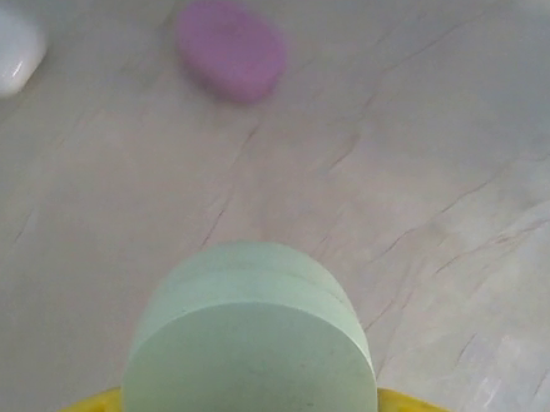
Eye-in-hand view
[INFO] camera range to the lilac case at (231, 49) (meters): 0.25
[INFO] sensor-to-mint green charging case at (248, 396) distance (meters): 0.07
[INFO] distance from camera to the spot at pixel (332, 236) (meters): 0.25
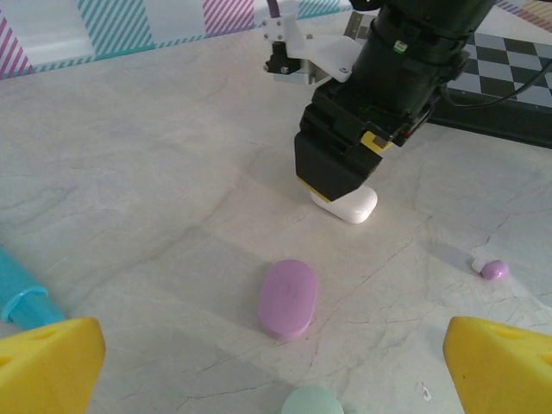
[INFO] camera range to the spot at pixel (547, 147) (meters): 0.40
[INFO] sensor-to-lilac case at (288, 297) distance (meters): 0.25
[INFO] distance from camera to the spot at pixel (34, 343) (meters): 0.08
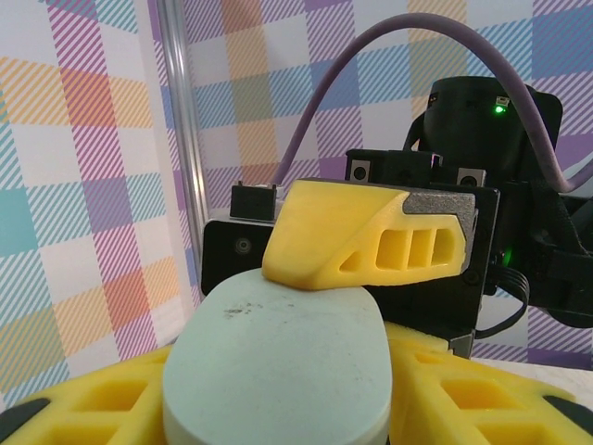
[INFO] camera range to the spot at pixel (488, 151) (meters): 0.19
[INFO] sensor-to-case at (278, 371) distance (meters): 0.06
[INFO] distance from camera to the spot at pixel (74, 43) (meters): 0.58
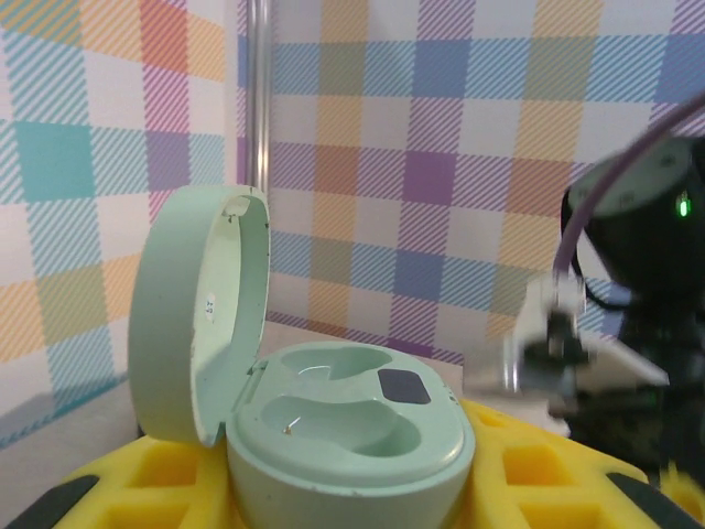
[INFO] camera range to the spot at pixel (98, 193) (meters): 0.56
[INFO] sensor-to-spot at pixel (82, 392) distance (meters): 0.58
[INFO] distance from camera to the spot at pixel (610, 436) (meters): 0.21
